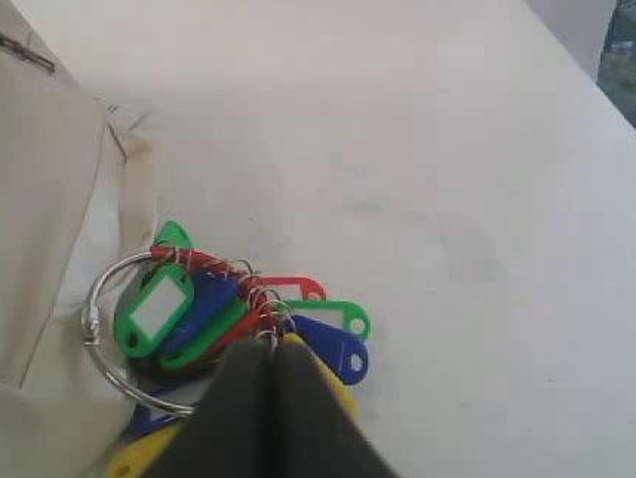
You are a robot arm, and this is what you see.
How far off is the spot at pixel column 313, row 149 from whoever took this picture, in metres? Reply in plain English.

From where the picture was taken, the spot at pixel column 313, row 149 is about 0.468 metres away.

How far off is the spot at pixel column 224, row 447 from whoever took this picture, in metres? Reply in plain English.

From where the picture was taken, the spot at pixel column 224, row 447 is about 0.084 metres away.

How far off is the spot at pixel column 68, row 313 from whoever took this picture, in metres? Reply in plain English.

From where the picture was taken, the spot at pixel column 68, row 313 is about 0.316 metres away.

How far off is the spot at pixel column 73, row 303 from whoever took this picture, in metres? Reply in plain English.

From where the picture was taken, the spot at pixel column 73, row 303 is about 0.321 metres away.

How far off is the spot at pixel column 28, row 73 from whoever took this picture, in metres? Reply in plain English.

From where the picture was taken, the spot at pixel column 28, row 73 is about 0.385 metres away.

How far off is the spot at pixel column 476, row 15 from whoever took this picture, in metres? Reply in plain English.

From where the picture was taken, the spot at pixel column 476, row 15 is about 0.639 metres away.

